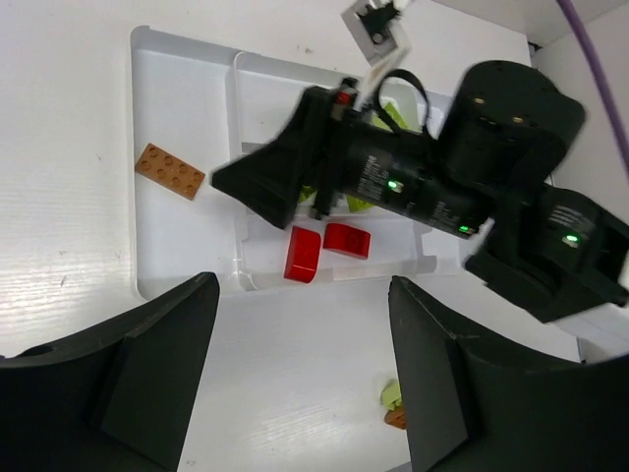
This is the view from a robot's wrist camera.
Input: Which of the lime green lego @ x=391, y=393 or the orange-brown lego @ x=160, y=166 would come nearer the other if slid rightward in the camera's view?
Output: The orange-brown lego
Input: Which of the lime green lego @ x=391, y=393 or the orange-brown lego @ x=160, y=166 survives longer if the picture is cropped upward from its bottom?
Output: The orange-brown lego
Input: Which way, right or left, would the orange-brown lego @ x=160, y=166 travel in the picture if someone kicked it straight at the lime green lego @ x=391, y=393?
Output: Right
